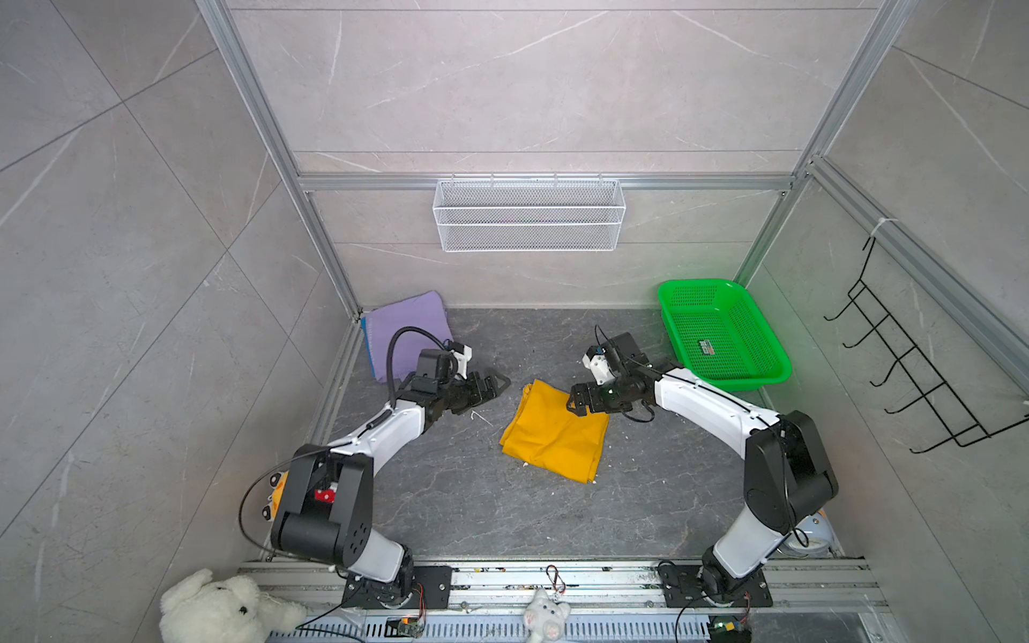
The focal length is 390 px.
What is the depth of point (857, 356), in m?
0.80
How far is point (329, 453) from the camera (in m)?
0.48
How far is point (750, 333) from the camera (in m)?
1.11
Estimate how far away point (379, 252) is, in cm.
109.9
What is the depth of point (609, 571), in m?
0.78
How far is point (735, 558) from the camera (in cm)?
61.8
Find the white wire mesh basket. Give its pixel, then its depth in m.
(463, 223), 0.898 m
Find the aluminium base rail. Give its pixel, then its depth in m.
(476, 587), 0.766 m
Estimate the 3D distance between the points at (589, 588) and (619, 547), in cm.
9.8
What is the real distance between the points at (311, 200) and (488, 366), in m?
0.62
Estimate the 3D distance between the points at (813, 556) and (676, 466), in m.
0.30
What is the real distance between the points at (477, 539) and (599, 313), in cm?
72.8
